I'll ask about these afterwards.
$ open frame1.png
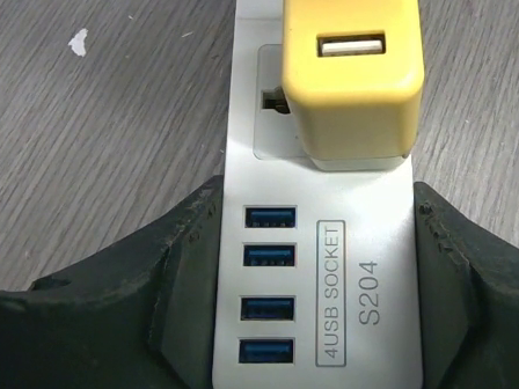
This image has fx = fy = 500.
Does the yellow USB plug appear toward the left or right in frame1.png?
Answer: right
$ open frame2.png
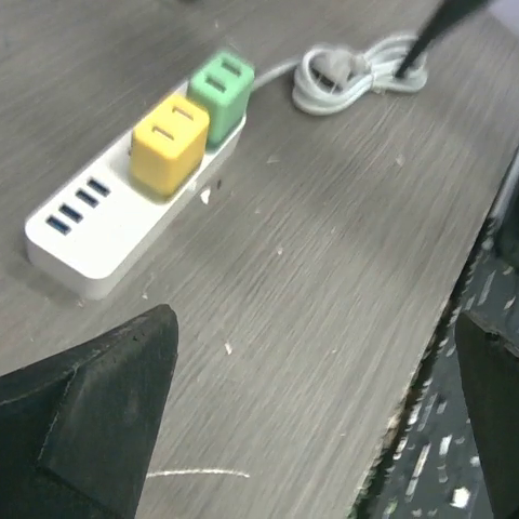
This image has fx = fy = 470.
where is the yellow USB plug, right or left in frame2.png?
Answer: left
